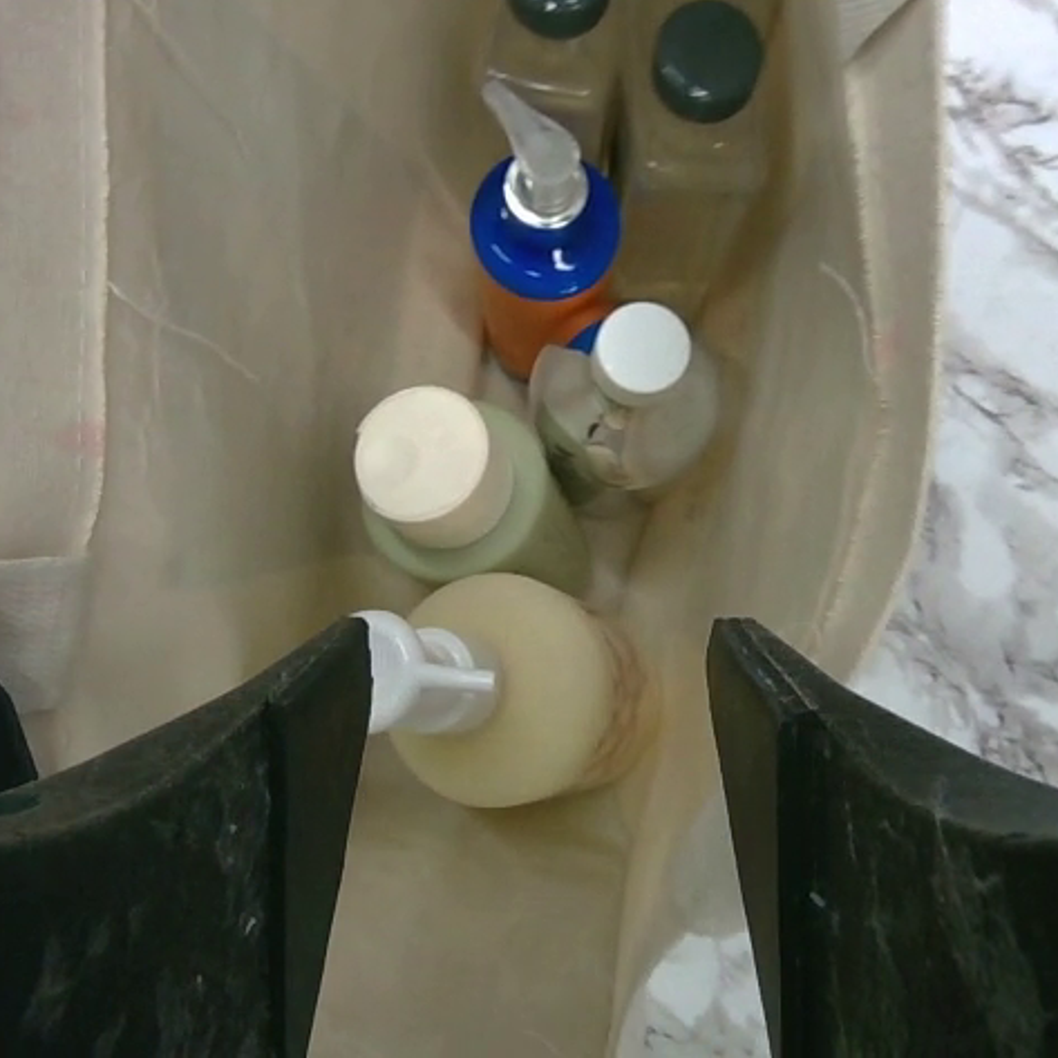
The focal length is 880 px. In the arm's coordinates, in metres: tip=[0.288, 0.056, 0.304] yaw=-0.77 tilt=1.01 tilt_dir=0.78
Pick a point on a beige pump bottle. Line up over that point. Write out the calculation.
Beige pump bottle: pixel (511, 694)
Where the gripper would land: (535, 635)
Offset right in the image ≈ -0.007 m
Offset up in the image ≈ -0.020 m
Image right, in the arm's axes = (cos(yaw), sin(yaw)) = (cos(-0.77), sin(-0.77)) = (0.718, -0.696)
Image up, in the arm's axes = (-sin(yaw), cos(yaw)) = (0.696, 0.718)
Move = offset right × image right + offset up × image up = -0.007 × (0.718, -0.696) + (-0.020) × (0.696, 0.718) = (-0.019, -0.009) m
New position = tip + move = (0.288, 0.056) + (-0.019, -0.009) = (0.269, 0.047) m
Length of the move = √((-0.019)² + (-0.009)²) = 0.021 m
Lined up before the move (within 0.02 m)? 0.021 ≥ 0.02, so no
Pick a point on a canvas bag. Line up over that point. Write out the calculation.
Canvas bag: pixel (231, 173)
Where the gripper would land: (535, 635)
Offset right in the image ≈ -0.088 m
Offset up in the image ≈ 0.133 m
Image right, in the arm's axes = (cos(yaw), sin(yaw)) = (cos(-0.77), sin(-0.77)) = (0.718, -0.696)
Image up, in the arm's axes = (-sin(yaw), cos(yaw)) = (0.696, 0.718)
Move = offset right × image right + offset up × image up = -0.088 × (0.718, -0.696) + 0.133 × (0.696, 0.718) = (0.029, 0.157) m
New position = tip + move = (0.288, 0.056) + (0.029, 0.157) = (0.317, 0.213) m
Length of the move = √(0.029² + 0.157²) = 0.160 m
Lined up before the move (within 0.02 m)? 0.160 ≥ 0.02, so no
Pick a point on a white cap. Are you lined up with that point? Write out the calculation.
White cap: pixel (430, 466)
Where the gripper would land: (535, 635)
Offset right in the image ≈ -0.034 m
Offset up in the image ≈ 0.055 m
Image right, in the arm's axes = (cos(yaw), sin(yaw)) = (cos(-0.77), sin(-0.77)) = (0.718, -0.696)
Image up, in the arm's axes = (-sin(yaw), cos(yaw)) = (0.696, 0.718)
Move = offset right × image right + offset up × image up = -0.034 × (0.718, -0.696) + 0.055 × (0.696, 0.718) = (0.014, 0.063) m
New position = tip + move = (0.288, 0.056) + (0.014, 0.063) = (0.302, 0.119) m
Length of the move = √(0.014² + 0.063²) = 0.065 m
Lined up (within 0.02 m)? 0.065 ≥ 0.02, so no
